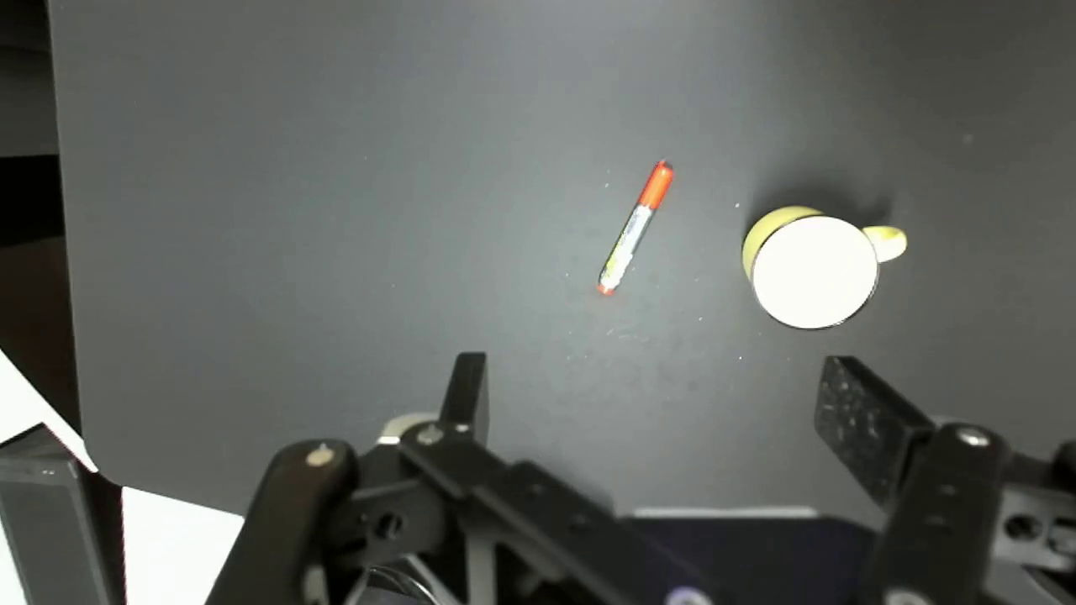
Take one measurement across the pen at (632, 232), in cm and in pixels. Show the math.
Real size ~ 13.6 cm
Endpoints: (601, 293), (668, 164)
Size in pixels = sqrt((668 - 601)**2 + (293 - 164)**2) = 145 px
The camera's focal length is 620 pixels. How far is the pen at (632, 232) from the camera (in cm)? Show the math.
Distance from the camera = focal length * real size / size in pixels = 620 * 13.6 / 145 = 58.2 cm
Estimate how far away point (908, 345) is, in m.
0.588
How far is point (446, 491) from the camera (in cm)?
10.1
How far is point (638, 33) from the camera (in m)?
0.542
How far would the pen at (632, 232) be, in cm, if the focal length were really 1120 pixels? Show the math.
Distance from the camera = focal length * real size / size in pixels = 1120 * 13.6 / 145 = 105.0 cm
